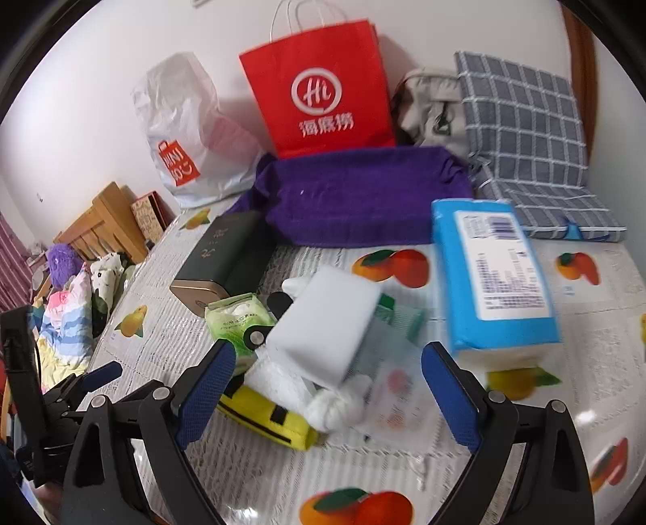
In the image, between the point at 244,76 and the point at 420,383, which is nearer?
the point at 420,383

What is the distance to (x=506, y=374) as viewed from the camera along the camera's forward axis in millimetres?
156

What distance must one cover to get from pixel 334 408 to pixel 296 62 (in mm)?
460

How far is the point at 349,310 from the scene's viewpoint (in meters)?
0.160

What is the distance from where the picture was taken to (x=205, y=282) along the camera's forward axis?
0.730 ft

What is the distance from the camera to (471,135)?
27.7cm

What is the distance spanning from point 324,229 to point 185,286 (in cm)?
16.7

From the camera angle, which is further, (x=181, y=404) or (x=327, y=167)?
(x=327, y=167)

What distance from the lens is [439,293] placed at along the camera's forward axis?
226 mm

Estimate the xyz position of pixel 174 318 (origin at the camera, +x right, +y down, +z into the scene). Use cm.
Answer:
(-21.1, 6.0, 29.0)

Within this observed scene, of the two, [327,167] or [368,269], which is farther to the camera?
[327,167]

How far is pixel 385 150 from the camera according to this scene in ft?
1.257

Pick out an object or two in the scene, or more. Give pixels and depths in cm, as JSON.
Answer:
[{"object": "blue tissue pack", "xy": [493, 275], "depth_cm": 15.7}, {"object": "red paper bag", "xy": [319, 85], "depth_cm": 32.4}, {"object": "green tissue pack", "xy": [236, 319], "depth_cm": 20.4}, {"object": "purple towel", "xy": [363, 194], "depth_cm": 35.6}, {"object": "white foam block", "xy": [323, 323], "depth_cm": 15.4}]

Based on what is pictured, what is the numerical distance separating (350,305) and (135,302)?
39.3 cm

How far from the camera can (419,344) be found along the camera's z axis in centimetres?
19.9

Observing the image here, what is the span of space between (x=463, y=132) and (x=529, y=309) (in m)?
0.332

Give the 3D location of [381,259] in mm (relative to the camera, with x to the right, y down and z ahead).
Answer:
(59, -16, 270)

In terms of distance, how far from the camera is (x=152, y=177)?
653 millimetres
